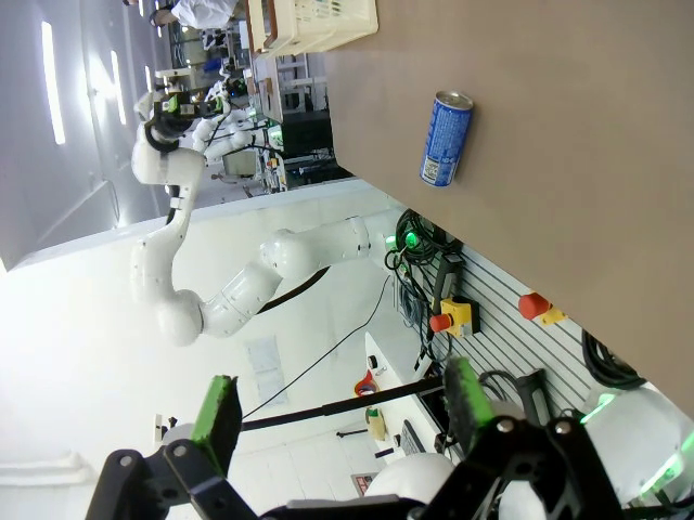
the can est. width	5.2 centimetres
measured depth of the basket	60.6 centimetres
depth at the can	48.8 centimetres
real distance the can at pixel (446, 138) to the basket at pixel (315, 22)	35.0 centimetres
